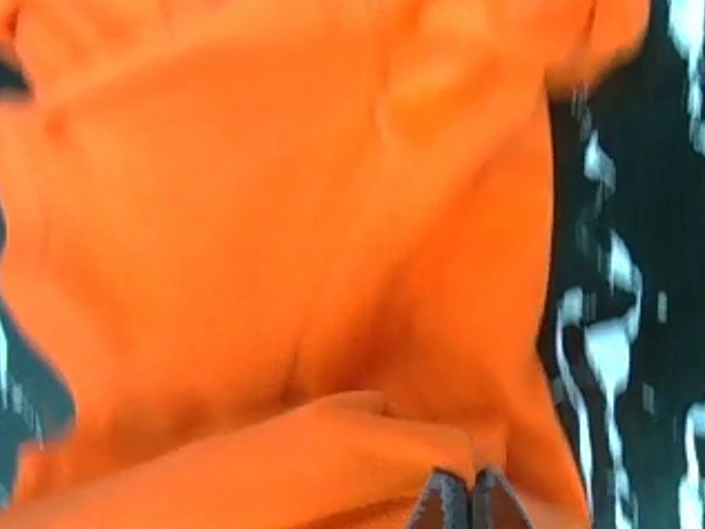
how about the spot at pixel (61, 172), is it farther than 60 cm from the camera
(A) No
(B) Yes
(A)

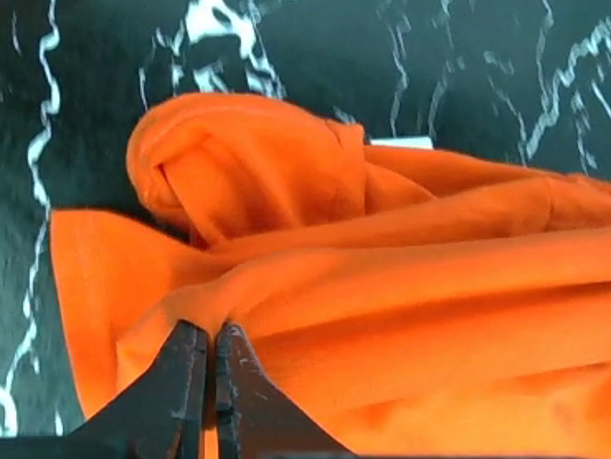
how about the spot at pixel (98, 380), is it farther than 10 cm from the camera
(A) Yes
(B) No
(A)

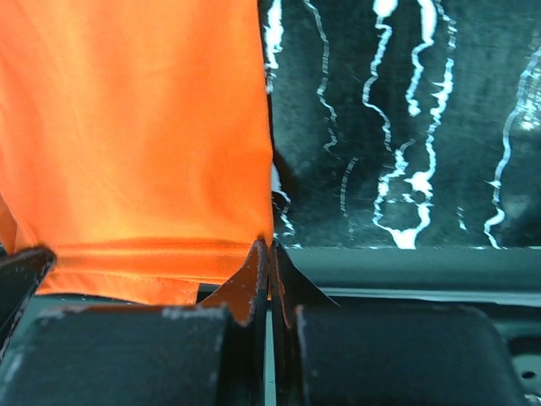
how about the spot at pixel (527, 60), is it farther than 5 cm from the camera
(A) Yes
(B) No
(A)

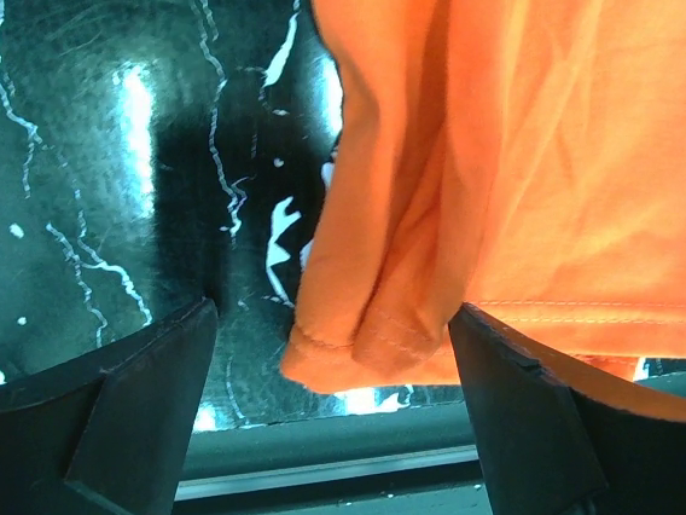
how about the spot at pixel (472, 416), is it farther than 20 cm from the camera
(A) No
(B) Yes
(A)

